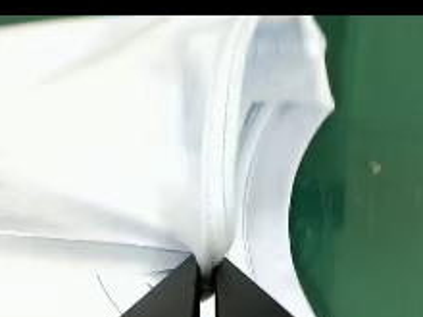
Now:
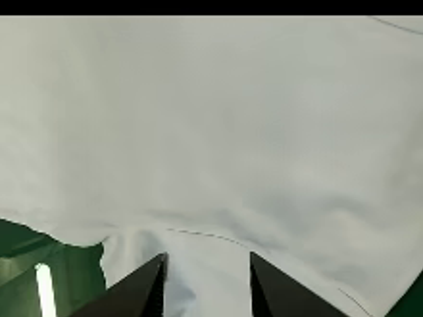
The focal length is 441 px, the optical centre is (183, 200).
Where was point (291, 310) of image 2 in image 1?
on the gripper
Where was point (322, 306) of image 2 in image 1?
on the gripper
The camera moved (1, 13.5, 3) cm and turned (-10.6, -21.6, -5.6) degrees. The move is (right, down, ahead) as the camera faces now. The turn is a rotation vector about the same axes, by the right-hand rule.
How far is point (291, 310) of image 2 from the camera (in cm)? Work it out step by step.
Same point in image 1: it moves with the camera, so can't triangulate
Depth ≈ 11.6 cm
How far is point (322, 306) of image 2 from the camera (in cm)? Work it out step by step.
Same point in image 1: it moves with the camera, so can't triangulate
Depth ≈ 11.8 cm
